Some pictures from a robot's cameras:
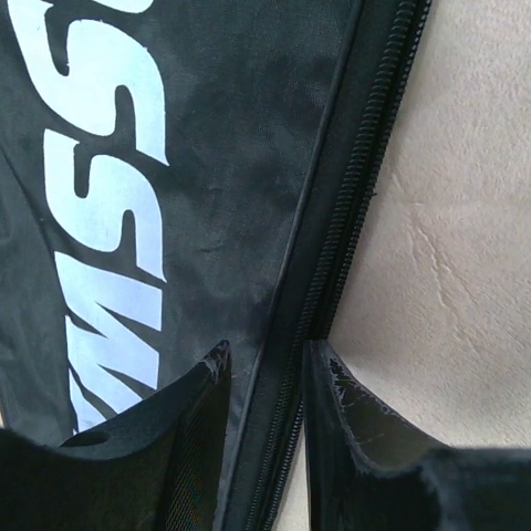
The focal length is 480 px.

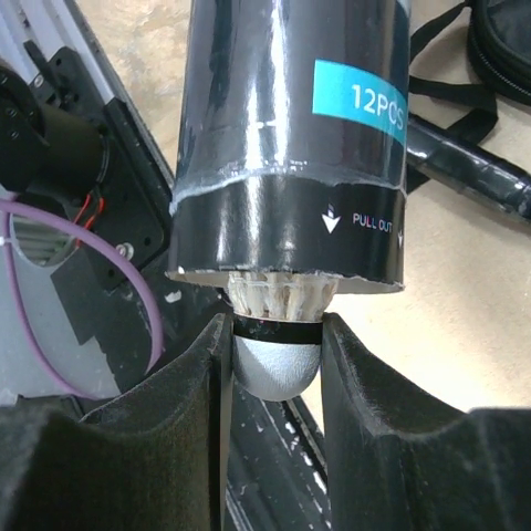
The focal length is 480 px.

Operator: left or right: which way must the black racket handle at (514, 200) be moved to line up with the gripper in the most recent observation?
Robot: left
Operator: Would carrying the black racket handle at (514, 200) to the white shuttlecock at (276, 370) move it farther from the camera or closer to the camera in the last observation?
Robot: closer
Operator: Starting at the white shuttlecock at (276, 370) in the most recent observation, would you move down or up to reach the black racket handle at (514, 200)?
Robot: up
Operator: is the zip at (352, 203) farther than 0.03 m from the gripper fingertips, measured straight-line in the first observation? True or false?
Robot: true
